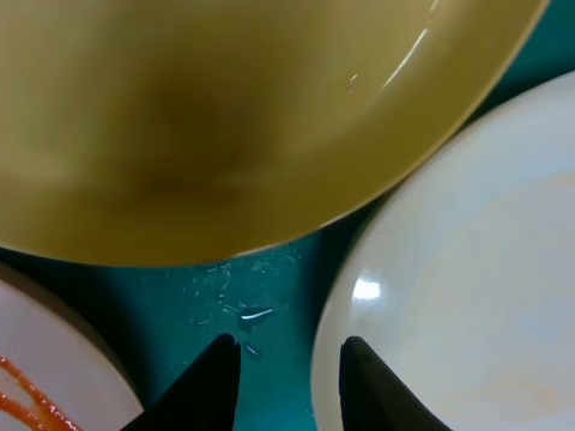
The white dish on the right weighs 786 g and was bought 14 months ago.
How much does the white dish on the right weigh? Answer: The white dish on the right weighs 786 g.
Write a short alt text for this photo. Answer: Two dark gripper fingertips reach in among dishes on a wet teal surface.
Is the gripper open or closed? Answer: It is open.
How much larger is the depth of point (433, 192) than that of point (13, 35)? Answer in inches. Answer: It's 1.0 in farther away.
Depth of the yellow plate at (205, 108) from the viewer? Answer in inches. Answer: 4.3 in.
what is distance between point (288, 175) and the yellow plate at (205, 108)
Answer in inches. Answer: Straight line: 1.2 in.
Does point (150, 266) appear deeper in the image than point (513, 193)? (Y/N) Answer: N
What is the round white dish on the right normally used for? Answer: It is normally used for holding or serving food.
